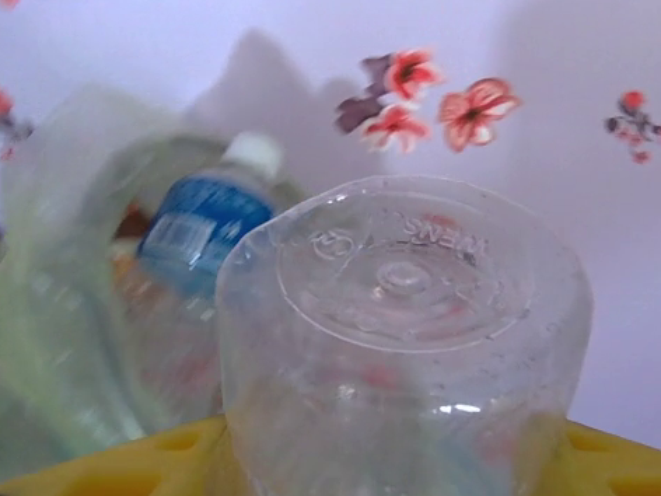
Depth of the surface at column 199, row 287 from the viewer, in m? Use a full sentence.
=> Relative to the camera, the surface at column 199, row 287 sits at a depth of 0.276 meters.
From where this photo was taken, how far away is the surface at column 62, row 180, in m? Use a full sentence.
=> Relative to the camera, the surface at column 62, row 180 sits at a depth of 0.245 meters.
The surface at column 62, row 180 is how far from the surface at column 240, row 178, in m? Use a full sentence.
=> The real-world distance between the surface at column 240, row 178 and the surface at column 62, row 180 is approximately 0.080 meters.
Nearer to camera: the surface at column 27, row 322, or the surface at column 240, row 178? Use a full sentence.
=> When the surface at column 27, row 322 and the surface at column 240, row 178 are compared by distance to the camera, the closer is the surface at column 27, row 322.
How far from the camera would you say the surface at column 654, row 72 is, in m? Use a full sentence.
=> From the lens, the surface at column 654, row 72 is about 0.426 meters away.
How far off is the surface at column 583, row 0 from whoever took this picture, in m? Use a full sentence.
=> The surface at column 583, row 0 sits 0.401 meters from the camera.
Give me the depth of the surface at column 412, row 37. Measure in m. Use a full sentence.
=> The camera is separated from the surface at column 412, row 37 by 0.425 meters.
